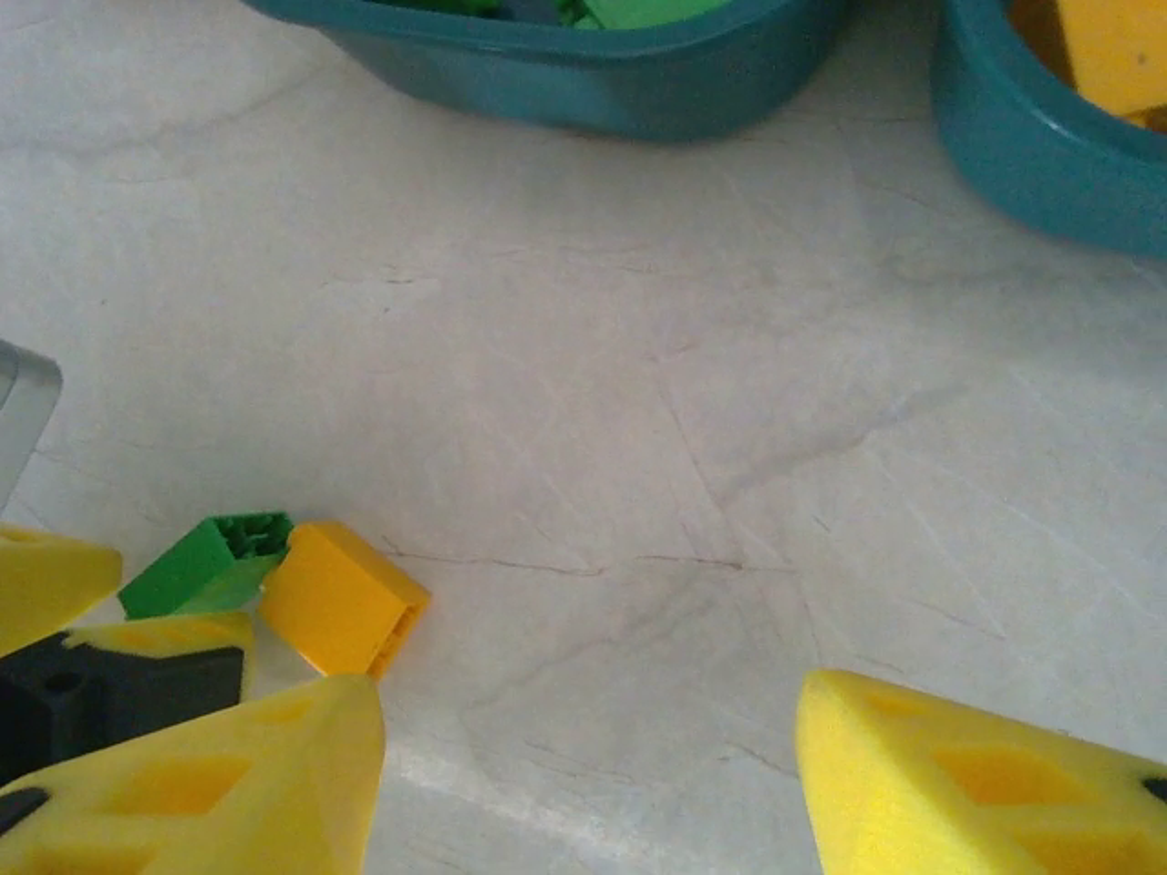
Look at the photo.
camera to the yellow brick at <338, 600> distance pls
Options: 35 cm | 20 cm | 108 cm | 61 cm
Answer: 20 cm
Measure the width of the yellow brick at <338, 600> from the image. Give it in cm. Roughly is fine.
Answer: 4 cm
